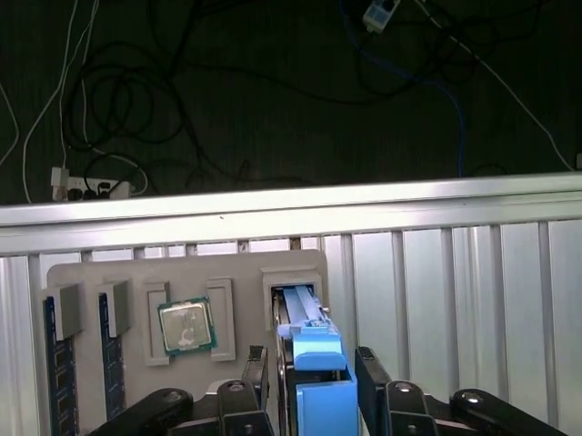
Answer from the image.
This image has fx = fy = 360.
Q1. Tell me the width of the processor chip in the real world. Answer in cm.
A1. 3.5 cm wide.

